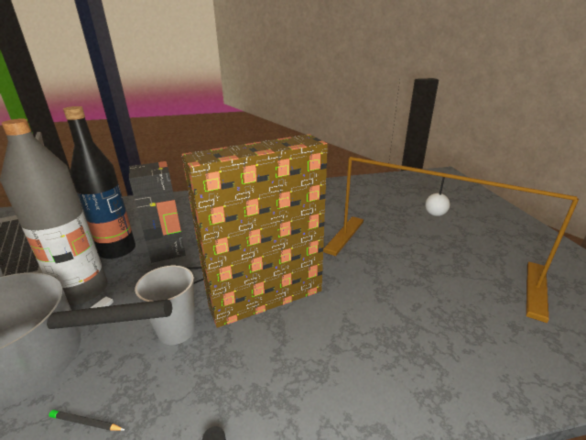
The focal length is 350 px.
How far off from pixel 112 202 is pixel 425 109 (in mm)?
1398

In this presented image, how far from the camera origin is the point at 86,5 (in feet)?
5.651

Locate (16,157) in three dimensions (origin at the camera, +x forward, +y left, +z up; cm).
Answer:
(50.3, 39.6, 9.0)

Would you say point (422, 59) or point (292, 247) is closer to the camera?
point (292, 247)

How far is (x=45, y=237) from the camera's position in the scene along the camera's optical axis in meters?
0.551

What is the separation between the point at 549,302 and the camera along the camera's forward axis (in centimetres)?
61.4

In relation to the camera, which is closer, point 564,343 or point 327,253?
point 564,343

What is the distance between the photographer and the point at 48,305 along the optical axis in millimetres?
577

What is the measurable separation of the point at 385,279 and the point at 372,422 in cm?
28.5

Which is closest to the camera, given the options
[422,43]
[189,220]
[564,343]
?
[564,343]

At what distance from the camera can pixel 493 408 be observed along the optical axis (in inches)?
17.69

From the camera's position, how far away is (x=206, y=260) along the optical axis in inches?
19.82

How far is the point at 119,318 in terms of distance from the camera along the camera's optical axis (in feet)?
1.477

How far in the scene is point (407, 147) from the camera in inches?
66.33

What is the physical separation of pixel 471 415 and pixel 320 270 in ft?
0.965

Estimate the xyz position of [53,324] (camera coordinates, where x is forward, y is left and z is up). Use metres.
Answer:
(0.465, 0.316, -0.139)

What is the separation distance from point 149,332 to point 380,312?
0.381 meters
